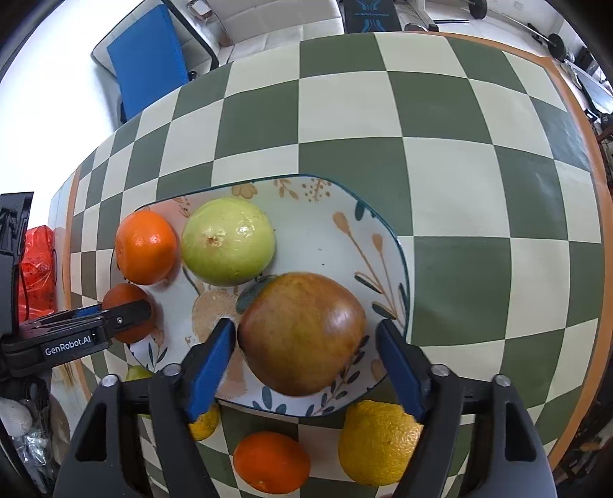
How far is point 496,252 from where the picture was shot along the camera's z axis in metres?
0.125

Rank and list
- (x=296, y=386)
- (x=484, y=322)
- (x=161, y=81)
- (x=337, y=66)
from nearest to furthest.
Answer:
(x=296, y=386), (x=484, y=322), (x=337, y=66), (x=161, y=81)

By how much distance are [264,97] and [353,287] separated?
0.180 m

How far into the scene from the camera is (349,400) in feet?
0.404

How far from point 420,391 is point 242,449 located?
0.152 meters

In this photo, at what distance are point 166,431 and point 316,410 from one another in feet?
0.371

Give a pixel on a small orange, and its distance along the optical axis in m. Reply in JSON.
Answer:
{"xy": [271, 461], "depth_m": 0.123}

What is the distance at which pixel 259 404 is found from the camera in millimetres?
140

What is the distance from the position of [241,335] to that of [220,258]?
1.53 inches

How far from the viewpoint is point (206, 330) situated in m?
0.175

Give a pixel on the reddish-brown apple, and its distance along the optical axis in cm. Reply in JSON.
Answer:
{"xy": [302, 332], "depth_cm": 9.2}

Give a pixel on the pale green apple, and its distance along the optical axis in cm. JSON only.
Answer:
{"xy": [228, 241], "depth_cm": 11.0}

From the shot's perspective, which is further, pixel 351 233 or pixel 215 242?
pixel 351 233

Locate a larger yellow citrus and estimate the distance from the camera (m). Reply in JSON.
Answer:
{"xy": [377, 443], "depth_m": 0.098}

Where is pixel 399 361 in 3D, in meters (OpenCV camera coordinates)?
(0.036, 0.038, 0.078)

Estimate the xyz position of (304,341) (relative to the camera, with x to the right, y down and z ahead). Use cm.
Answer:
(0.0, 3.3, 9.2)

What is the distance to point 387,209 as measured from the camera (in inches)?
5.82

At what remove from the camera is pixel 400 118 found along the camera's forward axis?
14.5 cm

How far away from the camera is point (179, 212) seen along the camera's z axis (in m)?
0.171

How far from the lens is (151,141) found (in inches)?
8.57

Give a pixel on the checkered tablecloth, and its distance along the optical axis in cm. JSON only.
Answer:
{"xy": [459, 153], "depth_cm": 13.3}

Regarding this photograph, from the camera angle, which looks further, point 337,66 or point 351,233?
point 337,66
